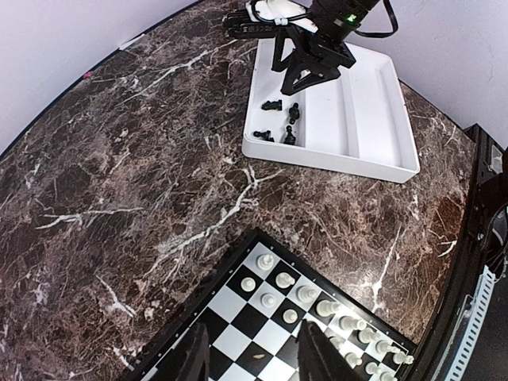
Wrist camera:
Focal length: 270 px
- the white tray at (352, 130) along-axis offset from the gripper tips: 13 inches.
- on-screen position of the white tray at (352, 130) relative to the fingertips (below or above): Above.
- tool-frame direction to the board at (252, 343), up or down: Down.
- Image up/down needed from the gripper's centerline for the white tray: Up.
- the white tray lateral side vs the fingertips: Right.
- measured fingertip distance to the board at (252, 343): 8 inches.
